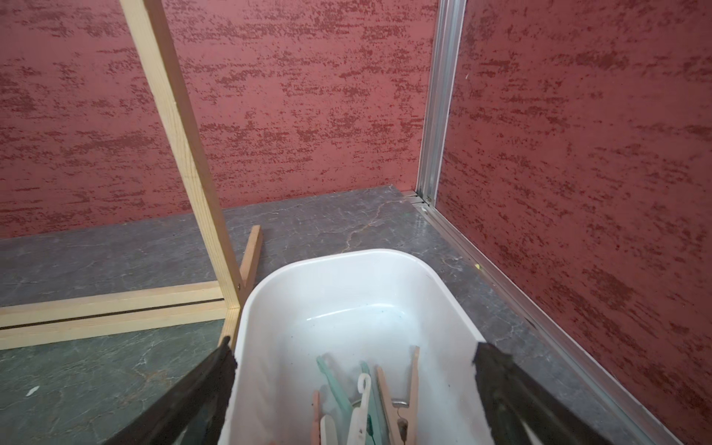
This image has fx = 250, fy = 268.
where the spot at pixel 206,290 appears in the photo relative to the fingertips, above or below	Above
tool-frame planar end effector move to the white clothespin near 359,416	Right: 5 mm, down: 99 mm
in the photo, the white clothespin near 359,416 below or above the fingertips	Below
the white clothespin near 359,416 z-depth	168 mm
